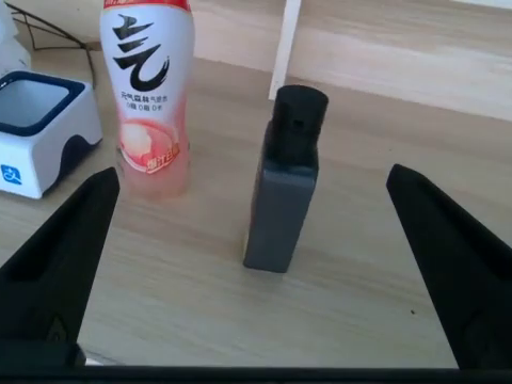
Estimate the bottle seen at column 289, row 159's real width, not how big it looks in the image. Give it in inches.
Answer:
Looks like 1.4 inches.
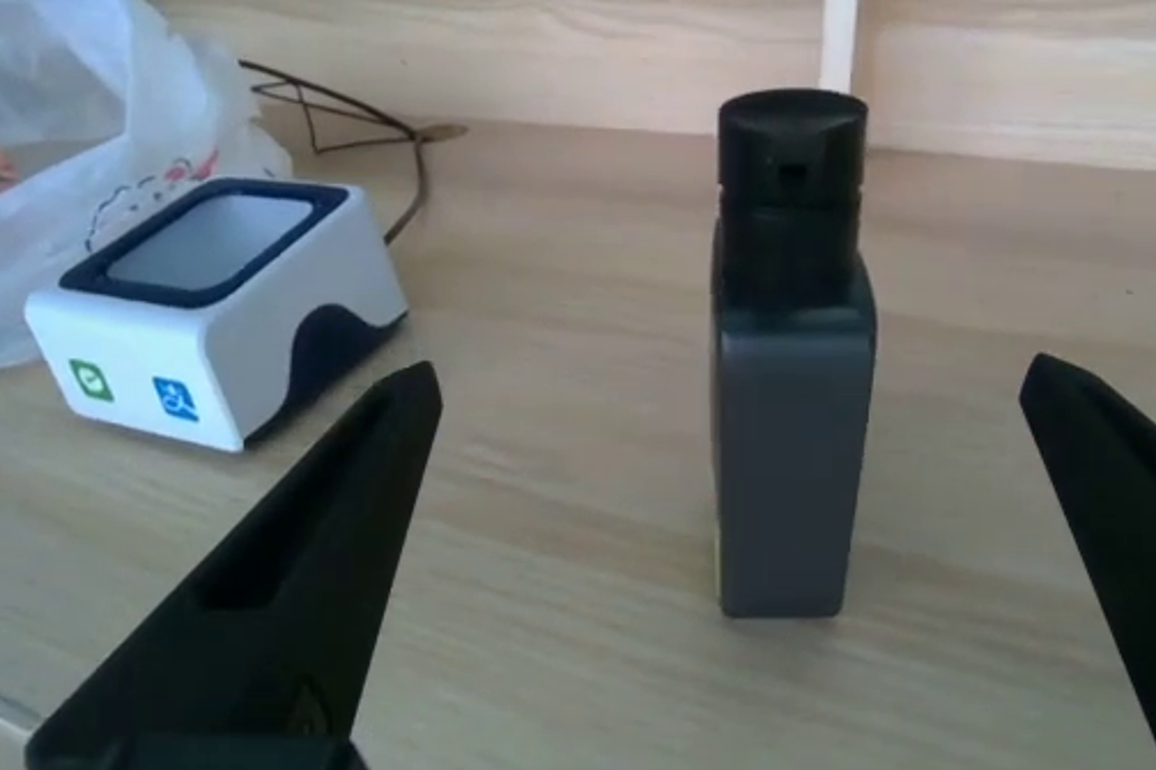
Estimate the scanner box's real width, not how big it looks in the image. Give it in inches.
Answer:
Looks like 5.7 inches.
